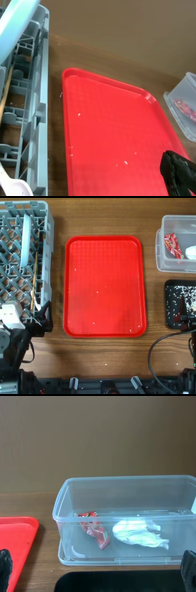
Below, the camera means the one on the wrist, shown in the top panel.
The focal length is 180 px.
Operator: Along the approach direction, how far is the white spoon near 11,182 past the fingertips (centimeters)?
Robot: About 4.4 cm
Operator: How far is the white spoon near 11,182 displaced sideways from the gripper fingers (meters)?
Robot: Left by 0.059 m
